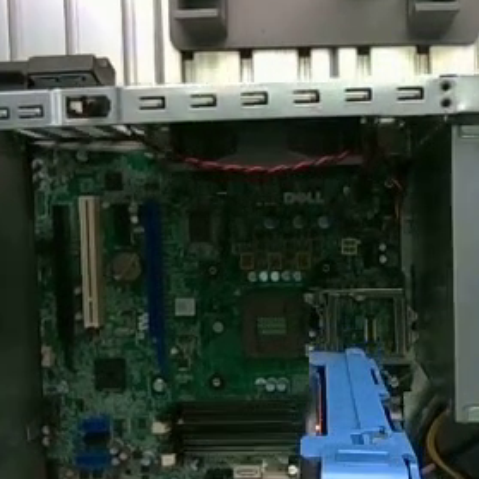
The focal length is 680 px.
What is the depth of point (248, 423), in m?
0.45
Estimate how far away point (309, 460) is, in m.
0.15
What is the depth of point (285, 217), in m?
0.45
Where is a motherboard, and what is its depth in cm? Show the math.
Pixel: (193, 282)
Endpoints: (42, 325), (408, 320)
Apparent size = sqrt((408 - 42)^2 + (325 - 320)^2) = 366 px
Actual size ≈ 24.5 cm
Depth = focal length * actual size / apparent size = 680 * 24.5 / 366 = 45.5 cm
